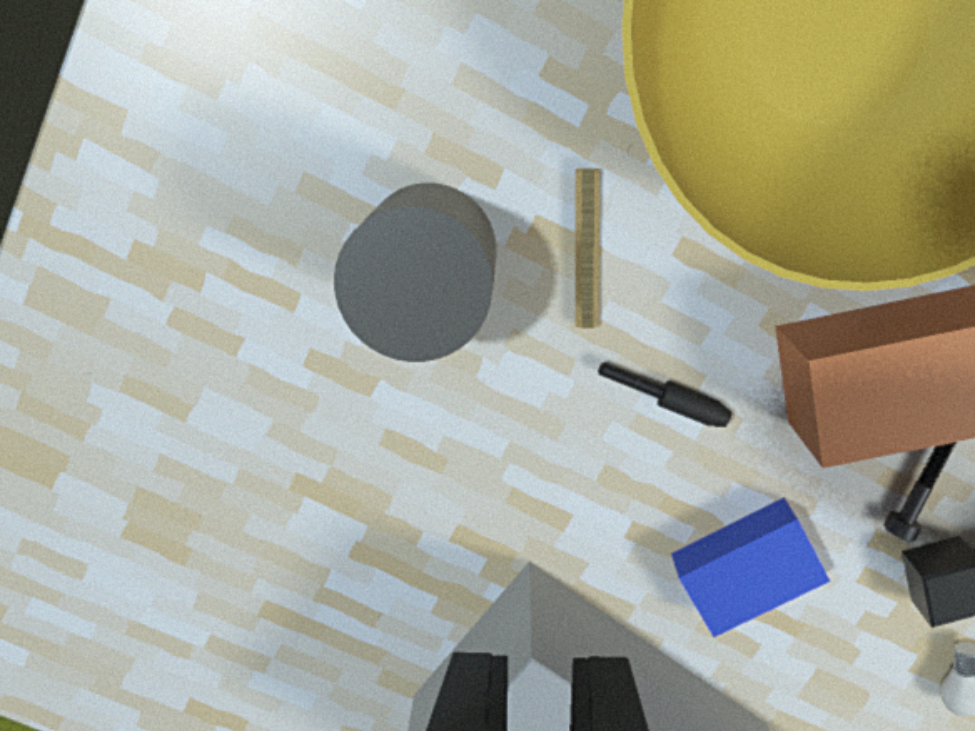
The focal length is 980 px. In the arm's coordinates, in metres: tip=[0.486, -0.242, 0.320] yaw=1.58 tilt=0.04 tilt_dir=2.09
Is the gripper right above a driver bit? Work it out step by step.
Driver bit: pixel (586, 247)
Where the gripper would land: (523, 254)
Offset right in the image: about 0.026 m
Offset up in the image: about 0.005 m
Image right, in the arm's axes = (cos(yaw), sin(yaw)) = (cos(1.58), sin(1.58)) = (-0.009, 1.000)
Image up, in the arm's axes = (-sin(yaw), cos(yaw)) = (-1.000, -0.009)
Move = offset right * image right + offset up * image up = 0.026 * (-0.009, 1.000) + 0.005 * (-1.000, -0.009) = (-0.005, 0.026) m
Goal = tip + move = (0.486, -0.242) + (-0.005, 0.026) = (0.481, -0.216) m
Length of the move = sqrt((-0.005)^2 + 0.026^2) = 0.026 m
Lined up (within 0.02 m)? 0.026 >= 0.02, so no
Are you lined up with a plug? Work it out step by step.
Plug: pixel (671, 396)
Where the gripper would land: (523, 254)
Offset right in the image: about 0.064 m
Offset up in the image: about -0.058 m
Image right, in the arm's axes = (cos(yaw), sin(yaw)) = (cos(1.58), sin(1.58)) = (-0.009, 1.000)
Image up, in the arm's axes = (-sin(yaw), cos(yaw)) = (-1.000, -0.009)
Move = offset right * image right + offset up * image up = 0.064 * (-0.009, 1.000) + (-0.058) * (-1.000, -0.009) = (0.057, 0.065) m
Goal = tip + move = (0.486, -0.242) + (0.057, 0.065) = (0.543, -0.177) m
Length of the move = sqrt(0.057^2 + 0.065^2) = 0.086 m
Lined up (within 0.02 m)? 0.086 >= 0.02, so no
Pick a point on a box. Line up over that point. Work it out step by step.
Box: pixel (675, 701)
Where the gripper would land: (523, 254)
Offset right in the image: about 0.070 m
Offset up in the image: about -0.192 m
Image right, in the arm's axes = (cos(yaw), sin(yaw)) = (cos(1.58), sin(1.58)) = (-0.009, 1.000)
Image up, in the arm's axes = (-sin(yaw), cos(yaw)) = (-1.000, -0.009)
Move = offset right * image right + offset up * image up = 0.070 * (-0.009, 1.000) + (-0.192) * (-1.000, -0.009) = (0.191, 0.072) m
Goal = tip + move = (0.486, -0.242) + (0.191, 0.072) = (0.677, -0.170) m
Length of the move = sqrt(0.191^2 + 0.072^2) = 0.204 m
Lined up before the move (within 0.02 m)? 0.204 >= 0.02, so no
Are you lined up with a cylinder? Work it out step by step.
Cylinder: pixel (418, 274)
Where the gripper would land: (523, 254)
Offset right in the image: about -0.037 m
Offset up in the image: about 0.005 m (measured in the arm's xy plane; from this camera angle, the point appears below the landing spot)
Image right, in the arm's axes = (cos(yaw), sin(yaw)) = (cos(1.58), sin(1.58)) = (-0.009, 1.000)
Image up, in the arm's axes = (-sin(yaw), cos(yaw)) = (-1.000, -0.009)
Move = offset right * image right + offset up * image up = -0.037 * (-0.009, 1.000) + 0.005 * (-1.000, -0.009) = (-0.005, -0.037) m
Goal = tip + move = (0.486, -0.242) + (-0.005, -0.037) = (0.481, -0.279) m
Length of the move = sqrt((-0.005)^2 + (-0.037)^2) = 0.037 m
Lined up (within 0.02 m)? 0.037 >= 0.02, so no
